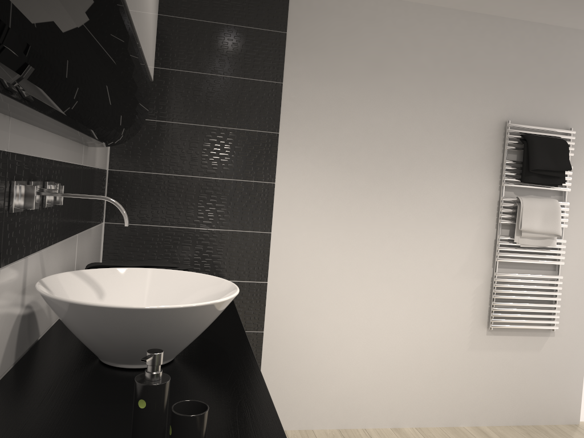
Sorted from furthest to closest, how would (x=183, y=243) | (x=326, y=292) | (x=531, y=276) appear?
(x=531, y=276) → (x=326, y=292) → (x=183, y=243)

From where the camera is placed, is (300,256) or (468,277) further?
(468,277)

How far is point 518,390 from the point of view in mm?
3192

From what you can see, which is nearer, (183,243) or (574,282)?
(183,243)

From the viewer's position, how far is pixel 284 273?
2863 mm

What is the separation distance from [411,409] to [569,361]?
1.11m

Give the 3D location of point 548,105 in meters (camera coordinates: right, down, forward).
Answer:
(1.61, -0.61, 3.17)

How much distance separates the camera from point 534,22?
123 inches

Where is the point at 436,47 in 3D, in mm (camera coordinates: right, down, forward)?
(859, -923, 3002)

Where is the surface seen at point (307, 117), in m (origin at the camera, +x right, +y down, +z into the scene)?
(0.09, -0.48, 2.86)

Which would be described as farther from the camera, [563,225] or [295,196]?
[563,225]

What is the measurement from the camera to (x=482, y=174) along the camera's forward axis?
122 inches

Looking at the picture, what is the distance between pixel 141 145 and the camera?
2.68 m

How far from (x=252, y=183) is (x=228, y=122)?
359mm

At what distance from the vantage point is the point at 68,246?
1.89 metres

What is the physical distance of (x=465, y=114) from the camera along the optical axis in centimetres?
305

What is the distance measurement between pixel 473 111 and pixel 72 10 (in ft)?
8.94

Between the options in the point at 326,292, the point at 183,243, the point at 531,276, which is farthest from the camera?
the point at 531,276

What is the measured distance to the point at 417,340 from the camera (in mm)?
3043

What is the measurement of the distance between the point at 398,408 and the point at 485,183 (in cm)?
146

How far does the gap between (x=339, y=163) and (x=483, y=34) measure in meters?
1.21

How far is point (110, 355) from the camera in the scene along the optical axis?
1334mm

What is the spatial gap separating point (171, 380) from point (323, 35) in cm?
215
